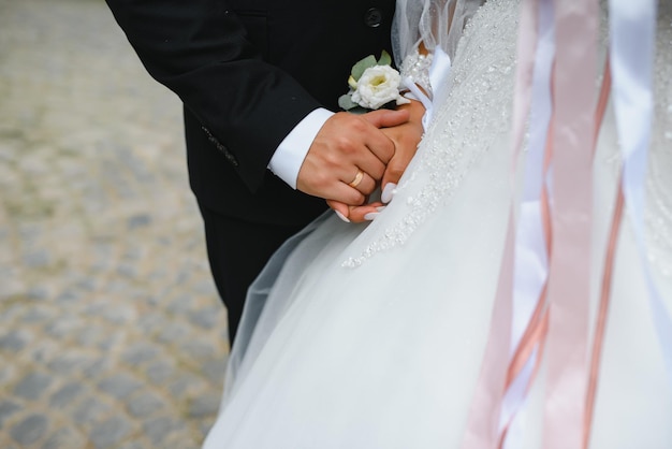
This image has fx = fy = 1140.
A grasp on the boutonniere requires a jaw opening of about 0.2 feet.
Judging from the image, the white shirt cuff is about 0.3 feet long.
